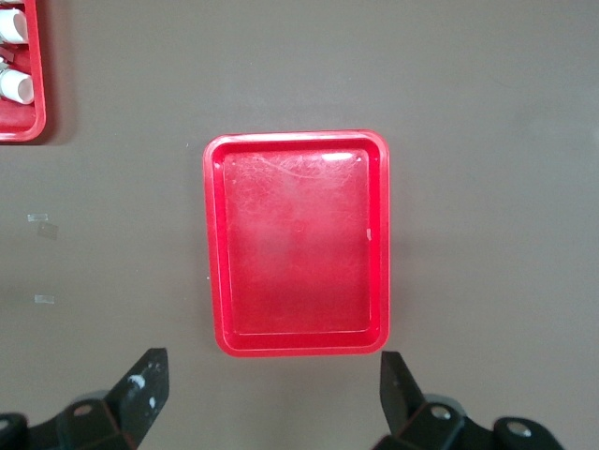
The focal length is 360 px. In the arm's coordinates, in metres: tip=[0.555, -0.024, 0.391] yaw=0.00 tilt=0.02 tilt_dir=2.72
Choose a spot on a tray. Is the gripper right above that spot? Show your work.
Tray: at (298, 245)
Where the gripper would land: (297, 237)
Gap right in the picture ≈ 0.000 m
Gap up in the picture ≈ -0.012 m
Picture right, in the arm's axes = (cos(yaw), sin(yaw)) = (cos(0.00), sin(0.00)) = (1.000, 0.000)
Picture up, in the arm's axes = (-sin(yaw), cos(yaw)) = (0.000, 1.000)
Move = gap right × picture right + gap up × picture up = 0.000 × (1.000, 0.000) + (-0.012) × (0.000, 1.000) = (0.000, -0.012) m
Goal = tip + move = (0.555, -0.024) + (0.000, -0.012) = (0.555, -0.036) m
Length of the move = √(0.000² + (-0.012)²) = 0.012 m
Lined up (within 0.02 m)? 0.012 < 0.02, so yes
